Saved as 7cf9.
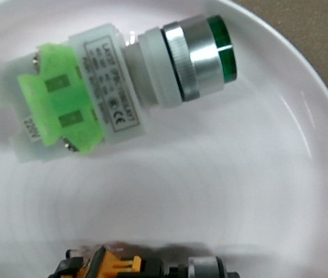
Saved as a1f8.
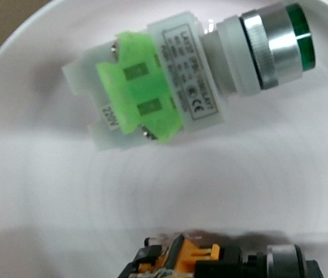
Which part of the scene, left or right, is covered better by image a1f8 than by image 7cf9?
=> left
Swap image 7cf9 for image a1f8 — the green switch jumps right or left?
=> right
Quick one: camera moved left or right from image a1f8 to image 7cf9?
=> right
